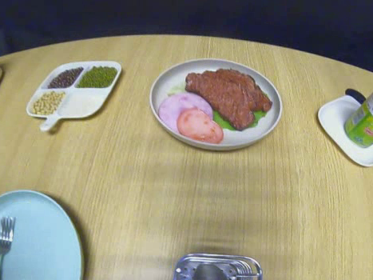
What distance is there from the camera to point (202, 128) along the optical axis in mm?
370

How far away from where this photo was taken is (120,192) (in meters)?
0.327

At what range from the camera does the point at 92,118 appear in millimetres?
407

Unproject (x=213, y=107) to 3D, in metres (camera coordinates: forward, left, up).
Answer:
(0.394, -0.040, 0.057)

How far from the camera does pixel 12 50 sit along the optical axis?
68.9cm

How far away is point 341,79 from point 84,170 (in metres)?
0.536

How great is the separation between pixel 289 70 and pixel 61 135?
43.8cm

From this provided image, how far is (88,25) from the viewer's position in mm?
610

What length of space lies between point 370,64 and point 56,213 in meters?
0.830

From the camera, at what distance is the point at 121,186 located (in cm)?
33.2

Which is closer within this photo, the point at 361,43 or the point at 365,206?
the point at 365,206

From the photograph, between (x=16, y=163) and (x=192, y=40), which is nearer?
(x=16, y=163)

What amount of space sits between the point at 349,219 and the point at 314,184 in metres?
0.079

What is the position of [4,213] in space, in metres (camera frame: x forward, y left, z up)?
(0.295, 0.262, -0.099)

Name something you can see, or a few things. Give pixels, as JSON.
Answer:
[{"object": "wire cutlery holder", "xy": [248, 273]}]

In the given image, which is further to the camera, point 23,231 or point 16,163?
point 16,163

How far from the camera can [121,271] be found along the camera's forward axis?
0.264m

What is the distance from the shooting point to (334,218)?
0.998ft
